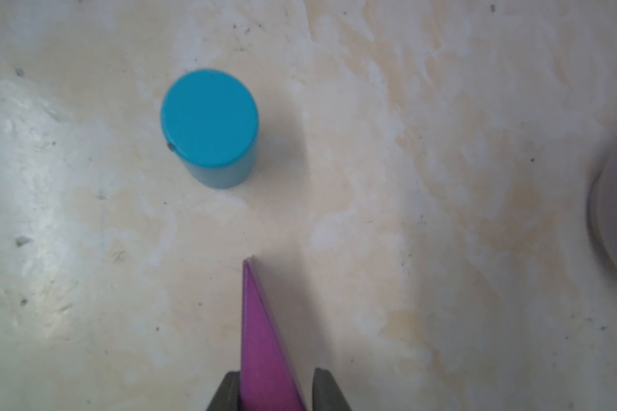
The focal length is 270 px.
In its own camera frame, must the tool tip rise or drop to point straight at the blue cylinder at pixel x=210, y=115? Answer: up
The gripper must shift which way to line up with the blue cylinder at pixel x=210, y=115, left or right? Answer: left
